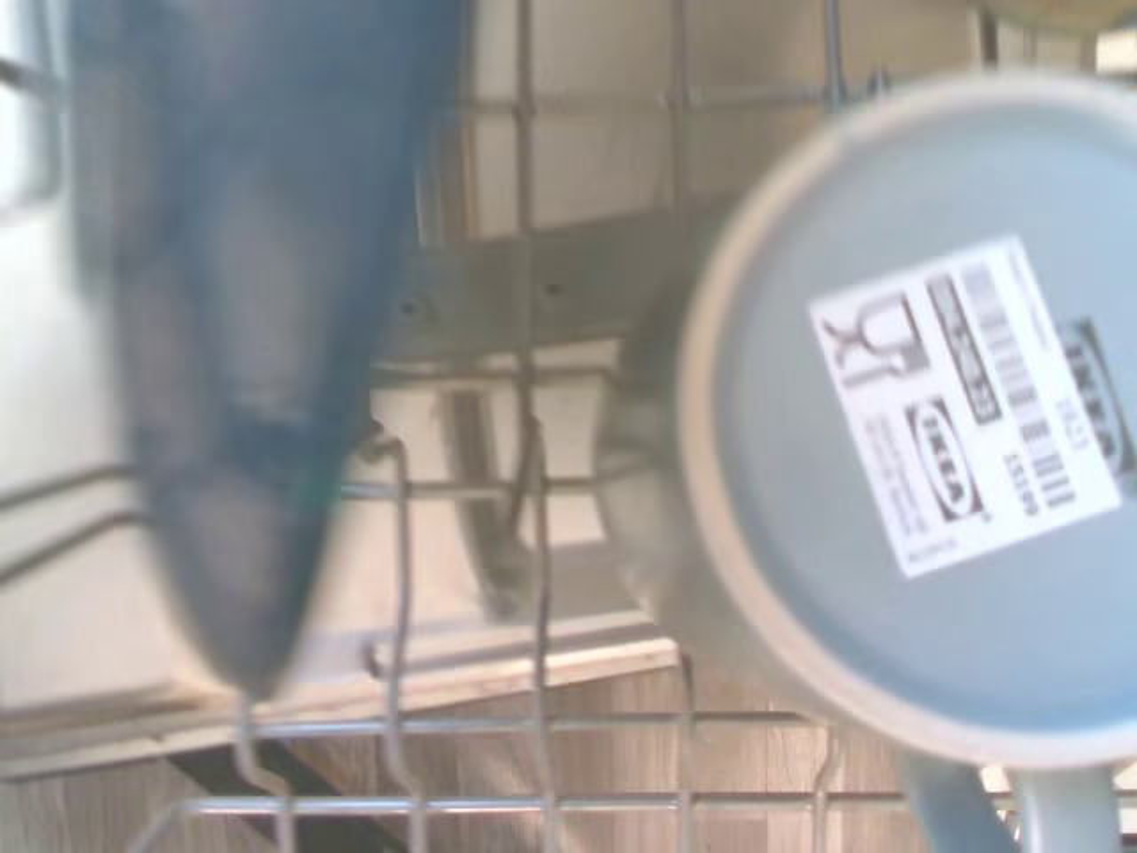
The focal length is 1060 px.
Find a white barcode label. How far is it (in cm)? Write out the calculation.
Position in the image: (965, 409)
Edge pixels: (917, 269), (1013, 543)
Size in pixels = √((1013 − 917)² + (543 − 269)²) = 290 px
Physical size ≈ 3.2 cm
Depth = focal length × physical size / size in pixels = 1060 × 3.2 / 290 = 11.7 cm
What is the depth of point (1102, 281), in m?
0.121
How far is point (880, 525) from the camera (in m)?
0.117
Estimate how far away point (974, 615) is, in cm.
11.6
